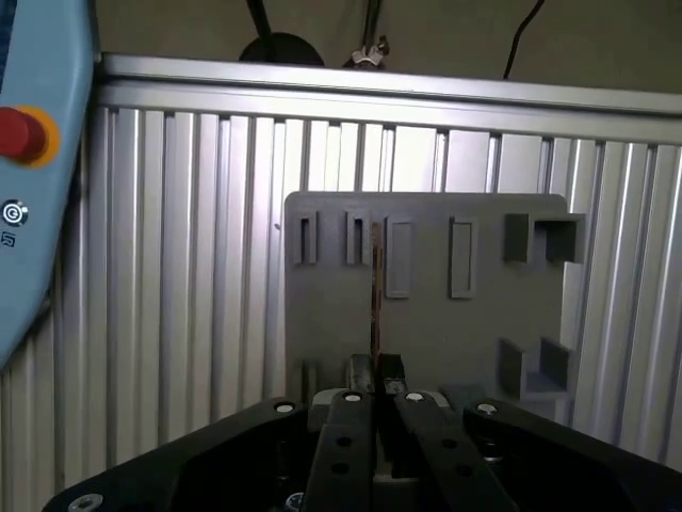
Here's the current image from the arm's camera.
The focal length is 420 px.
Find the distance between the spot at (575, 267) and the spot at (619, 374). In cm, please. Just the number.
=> 9.3
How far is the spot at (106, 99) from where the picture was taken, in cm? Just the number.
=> 29.9
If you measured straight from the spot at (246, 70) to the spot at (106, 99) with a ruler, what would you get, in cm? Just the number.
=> 10.3
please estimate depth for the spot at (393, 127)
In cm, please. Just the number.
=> 30.6
